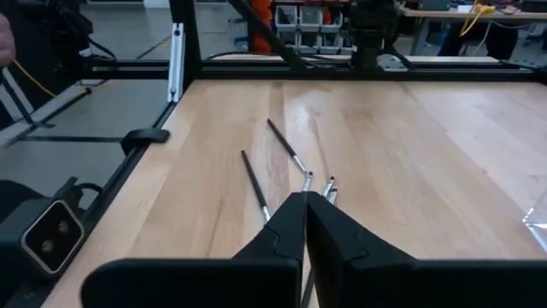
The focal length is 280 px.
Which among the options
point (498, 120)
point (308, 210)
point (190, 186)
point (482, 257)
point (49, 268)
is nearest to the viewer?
point (308, 210)

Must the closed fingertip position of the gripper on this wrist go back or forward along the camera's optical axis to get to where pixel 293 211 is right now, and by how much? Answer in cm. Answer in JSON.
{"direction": "back", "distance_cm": 2.5}

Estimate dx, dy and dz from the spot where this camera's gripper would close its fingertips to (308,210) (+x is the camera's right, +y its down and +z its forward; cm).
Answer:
(0.0, -0.1, -2.2)

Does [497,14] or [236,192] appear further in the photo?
[497,14]

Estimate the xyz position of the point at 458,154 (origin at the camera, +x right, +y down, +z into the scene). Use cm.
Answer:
(23.9, -0.2, 35.7)

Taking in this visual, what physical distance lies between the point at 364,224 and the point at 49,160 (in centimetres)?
215.1

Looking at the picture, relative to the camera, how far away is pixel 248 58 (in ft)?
2.04

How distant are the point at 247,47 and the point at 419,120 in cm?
232.1

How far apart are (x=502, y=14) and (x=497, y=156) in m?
2.14

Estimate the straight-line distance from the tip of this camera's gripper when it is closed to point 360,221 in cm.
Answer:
17.6

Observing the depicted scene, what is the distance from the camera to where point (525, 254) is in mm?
236

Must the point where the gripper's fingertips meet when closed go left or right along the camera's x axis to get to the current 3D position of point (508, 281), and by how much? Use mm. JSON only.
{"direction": "right", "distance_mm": 19}

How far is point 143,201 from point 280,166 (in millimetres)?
155

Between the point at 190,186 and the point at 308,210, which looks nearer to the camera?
the point at 308,210

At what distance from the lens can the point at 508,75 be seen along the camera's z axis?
570 millimetres

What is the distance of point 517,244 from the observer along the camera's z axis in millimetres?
244

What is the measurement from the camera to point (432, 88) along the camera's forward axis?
53.8cm

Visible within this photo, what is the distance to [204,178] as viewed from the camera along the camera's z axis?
31.4 centimetres

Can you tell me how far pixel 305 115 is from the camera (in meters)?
0.44

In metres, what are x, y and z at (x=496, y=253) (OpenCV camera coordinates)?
(0.190, 0.084, 0.235)

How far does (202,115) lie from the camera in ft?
1.44

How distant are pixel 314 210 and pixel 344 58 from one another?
2.029 feet

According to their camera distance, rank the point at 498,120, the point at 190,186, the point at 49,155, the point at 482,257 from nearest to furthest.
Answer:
the point at 482,257 → the point at 190,186 → the point at 498,120 → the point at 49,155

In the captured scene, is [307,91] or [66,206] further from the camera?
[307,91]

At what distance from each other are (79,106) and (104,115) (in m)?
0.36

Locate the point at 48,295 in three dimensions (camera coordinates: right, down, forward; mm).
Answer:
(-166, 103, 202)

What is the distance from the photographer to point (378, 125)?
16.39 inches
